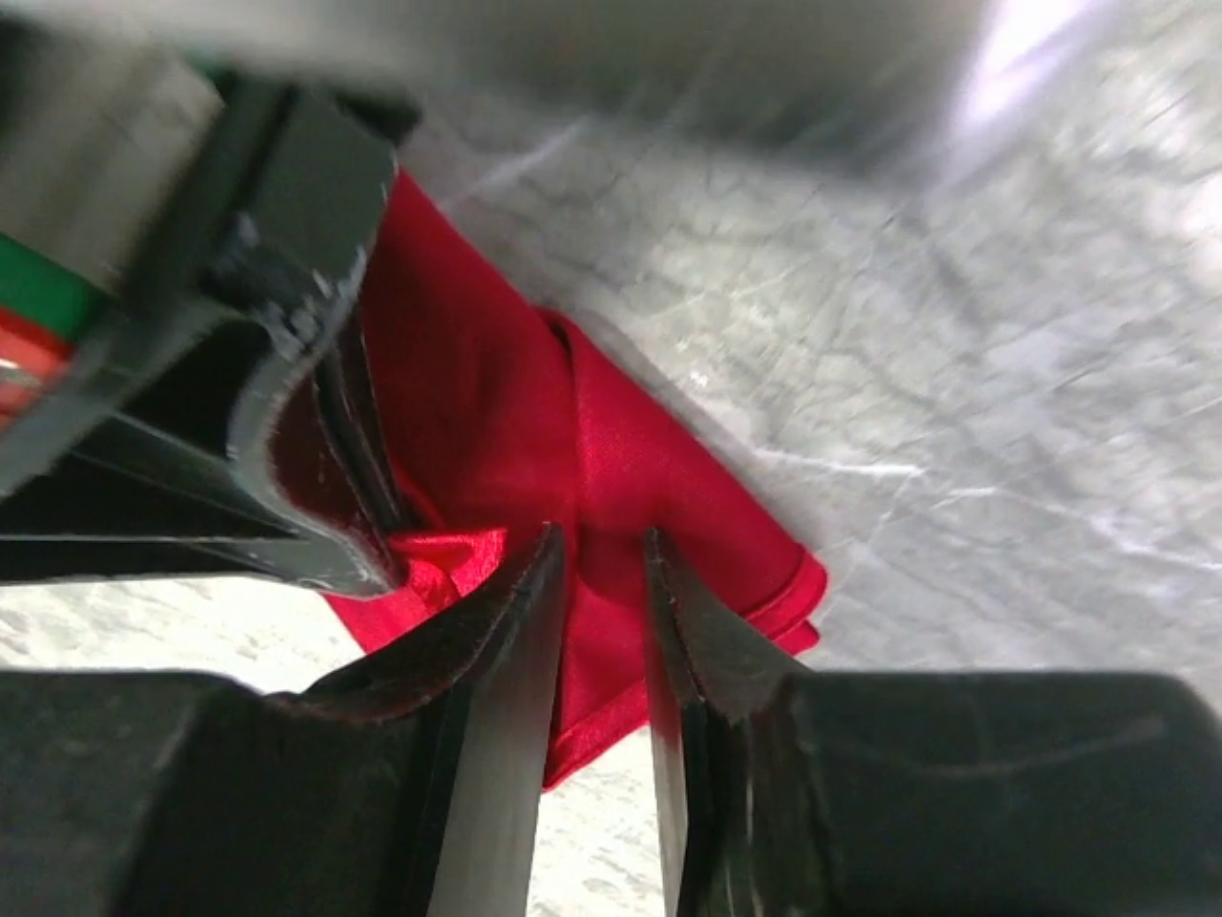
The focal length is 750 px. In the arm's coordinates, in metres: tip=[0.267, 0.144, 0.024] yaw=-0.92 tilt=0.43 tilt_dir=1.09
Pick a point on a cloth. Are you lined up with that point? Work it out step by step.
Cloth: pixel (516, 428)
Spot straight below the gripper: (603, 536)
Gap right in the picture ≈ -0.018 m
Gap up in the picture ≈ 0.021 m
Picture right, in the arm's axes = (cos(yaw), sin(yaw)) = (cos(-0.92), sin(-0.92)) = (0.606, -0.796)
Picture up, in the arm's axes = (-sin(yaw), cos(yaw)) = (0.796, 0.606)
Move = gap right × picture right + gap up × picture up = -0.018 × (0.606, -0.796) + 0.021 × (0.796, 0.606) = (0.006, 0.027) m
Goal = tip + move = (0.267, 0.144) + (0.006, 0.027) = (0.273, 0.171) m
Length of the move = √(0.006² + 0.027²) = 0.028 m
Lined up (within 0.02 m)? 0.028 ≥ 0.02, so no
